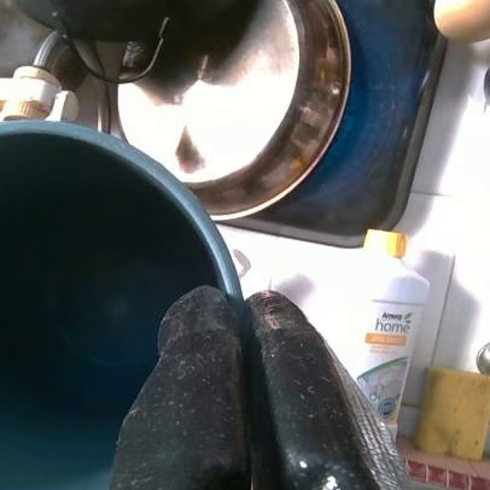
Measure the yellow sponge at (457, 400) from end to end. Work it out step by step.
True size ≈ 9.1 cm
Edges: (447, 454), (463, 371)
Size in the image = √((463 - 447)² + (454 - 371)²) = 85 px
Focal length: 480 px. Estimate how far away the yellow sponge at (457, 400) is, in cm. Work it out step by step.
Depth = focal length · true size / size in the image = 480 · 9.1 / 85 = 51.4 cm
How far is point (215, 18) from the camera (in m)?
0.489
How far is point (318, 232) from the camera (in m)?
0.533
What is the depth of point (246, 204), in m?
0.524
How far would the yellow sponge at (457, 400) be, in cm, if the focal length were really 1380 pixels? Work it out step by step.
Depth = focal length · true size / size in the image = 1380 · 9.1 / 85 = 147.7 cm
